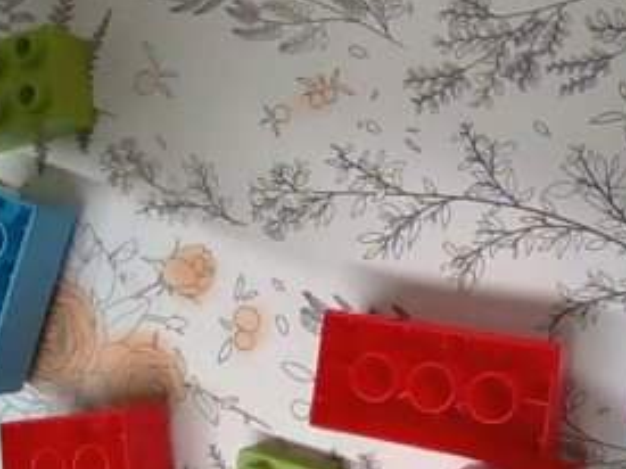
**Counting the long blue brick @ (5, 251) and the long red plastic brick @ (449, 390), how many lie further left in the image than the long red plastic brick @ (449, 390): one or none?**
one

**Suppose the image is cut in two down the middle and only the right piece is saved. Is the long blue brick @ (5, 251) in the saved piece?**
no

